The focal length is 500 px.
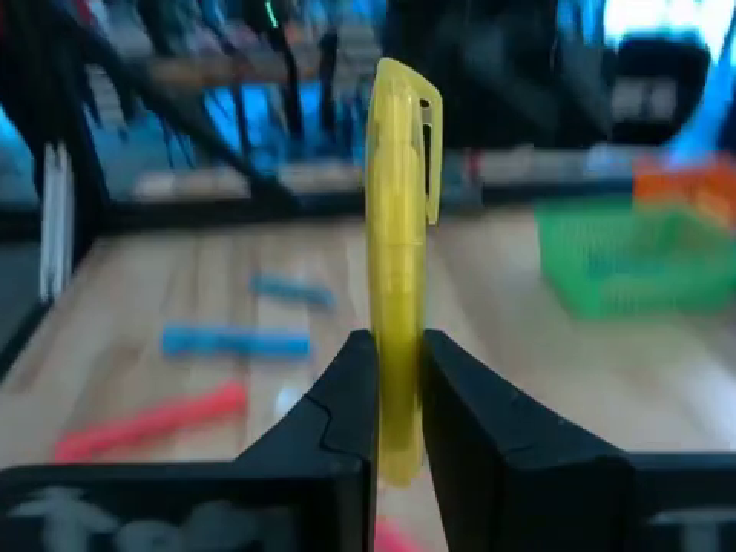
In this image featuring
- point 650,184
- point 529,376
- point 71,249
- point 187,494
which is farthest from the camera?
point 650,184

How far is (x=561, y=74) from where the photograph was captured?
20.8 centimetres

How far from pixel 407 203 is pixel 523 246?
0.462 m

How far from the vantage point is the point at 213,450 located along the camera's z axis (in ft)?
1.034

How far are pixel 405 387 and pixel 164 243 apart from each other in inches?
19.65

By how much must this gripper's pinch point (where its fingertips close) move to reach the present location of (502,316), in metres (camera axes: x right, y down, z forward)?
(0.106, 0.017, 0.320)

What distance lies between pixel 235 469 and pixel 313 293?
421 millimetres

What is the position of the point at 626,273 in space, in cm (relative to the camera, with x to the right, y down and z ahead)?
(20.2, -0.2, 39.3)

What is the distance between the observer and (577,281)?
0.416 m

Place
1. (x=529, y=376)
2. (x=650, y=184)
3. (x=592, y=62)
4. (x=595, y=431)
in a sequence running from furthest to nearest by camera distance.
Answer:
(x=650, y=184) → (x=529, y=376) → (x=595, y=431) → (x=592, y=62)

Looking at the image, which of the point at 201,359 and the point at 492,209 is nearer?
the point at 201,359

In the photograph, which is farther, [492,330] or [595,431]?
[492,330]

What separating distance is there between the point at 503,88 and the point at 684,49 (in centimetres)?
10.5

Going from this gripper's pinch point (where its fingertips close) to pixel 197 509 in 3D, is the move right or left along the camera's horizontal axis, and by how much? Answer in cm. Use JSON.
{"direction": "left", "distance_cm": 2.1}

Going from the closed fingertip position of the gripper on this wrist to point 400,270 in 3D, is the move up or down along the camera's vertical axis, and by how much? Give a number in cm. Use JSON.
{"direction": "up", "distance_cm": 1.9}

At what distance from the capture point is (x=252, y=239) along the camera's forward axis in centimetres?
54.6

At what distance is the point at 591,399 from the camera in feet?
1.149

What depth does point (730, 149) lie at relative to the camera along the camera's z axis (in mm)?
2986

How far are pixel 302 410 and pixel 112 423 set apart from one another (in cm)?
29.7

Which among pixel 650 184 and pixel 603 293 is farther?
pixel 650 184

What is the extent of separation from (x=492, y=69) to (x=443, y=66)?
2.1cm

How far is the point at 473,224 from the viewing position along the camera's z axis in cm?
57.5

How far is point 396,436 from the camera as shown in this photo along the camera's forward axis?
0.333 ft

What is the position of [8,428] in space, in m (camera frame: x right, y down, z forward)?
(-0.240, 0.102, 0.327)

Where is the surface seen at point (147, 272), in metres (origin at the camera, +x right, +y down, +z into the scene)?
(-0.219, -0.004, 0.492)

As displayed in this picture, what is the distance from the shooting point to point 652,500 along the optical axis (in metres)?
0.036

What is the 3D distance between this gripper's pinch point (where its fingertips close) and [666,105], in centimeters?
21.8
